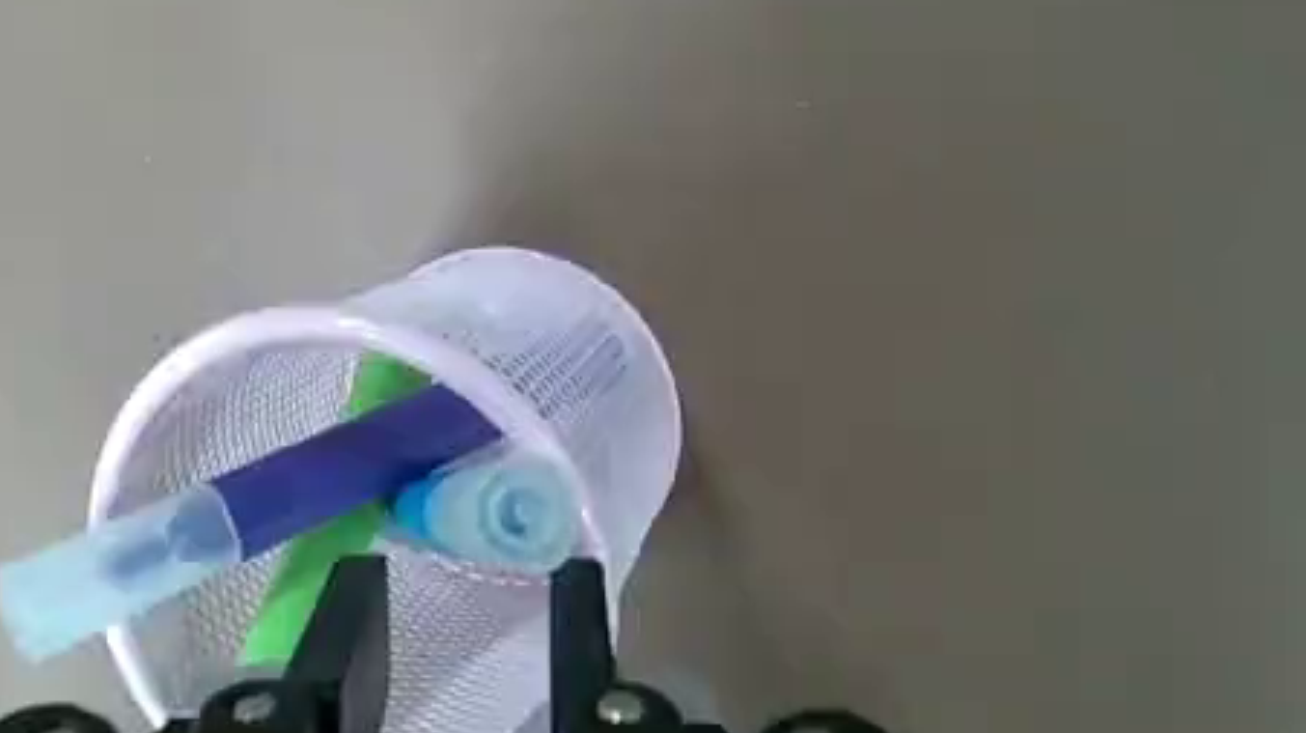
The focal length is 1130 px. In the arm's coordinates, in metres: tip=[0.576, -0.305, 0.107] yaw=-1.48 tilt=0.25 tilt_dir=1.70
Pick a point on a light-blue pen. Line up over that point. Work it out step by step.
Light-blue pen: pixel (499, 514)
Spot straight below the gripper: (521, 546)
Error right in the image ≈ -0.005 m
Error up in the image ≈ 0.002 m
Image right, in the arm's axes = (cos(yaw), sin(yaw)) = (cos(-1.48), sin(-1.48)) = (0.091, -0.996)
Image up, in the arm's axes = (-sin(yaw), cos(yaw)) = (0.996, 0.091)
Move = error right × image right + error up × image up = -0.005 × (0.091, -0.996) + 0.002 × (0.996, 0.091) = (0.002, 0.005) m
Target = tip + move = (0.576, -0.305) + (0.002, 0.005) = (0.578, -0.300) m
Distance to move = √(0.002² + 0.005²) = 0.005 m
Lined up to begin with (within 0.02 m)? 0.005 < 0.02, so yes
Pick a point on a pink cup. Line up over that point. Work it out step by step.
Pink cup: pixel (580, 334)
Spot straight below the gripper: (521, 546)
Error right in the image ≈ -0.001 m
Error up in the image ≈ 0.025 m
Image right, in the arm's axes = (cos(yaw), sin(yaw)) = (cos(-1.48), sin(-1.48)) = (0.091, -0.996)
Image up, in the arm's axes = (-sin(yaw), cos(yaw)) = (0.996, 0.091)
Move = error right × image right + error up × image up = -0.001 × (0.091, -0.996) + 0.025 × (0.996, 0.091) = (0.025, 0.003) m
Target = tip + move = (0.576, -0.305) + (0.025, 0.003) = (0.601, -0.302) m
Distance to move = √(0.025² + 0.003²) = 0.025 m
Lined up to begin with (within 0.02 m)? 0.025 ≥ 0.02, so no
